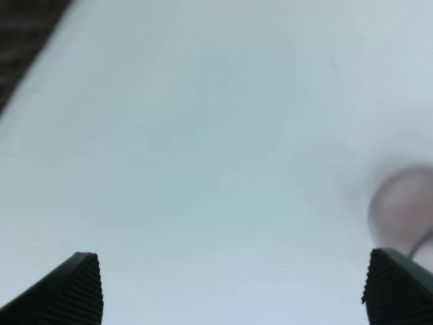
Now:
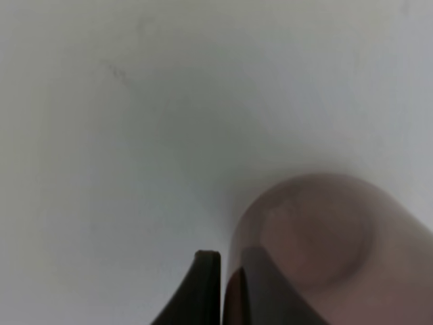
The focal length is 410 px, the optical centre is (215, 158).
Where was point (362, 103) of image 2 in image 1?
out of view
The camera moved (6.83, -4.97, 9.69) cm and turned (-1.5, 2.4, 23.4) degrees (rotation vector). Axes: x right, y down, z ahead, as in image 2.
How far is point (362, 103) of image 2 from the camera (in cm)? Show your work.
Match in image 1: out of view, so can't triangulate
Depth ≈ 13.9 cm
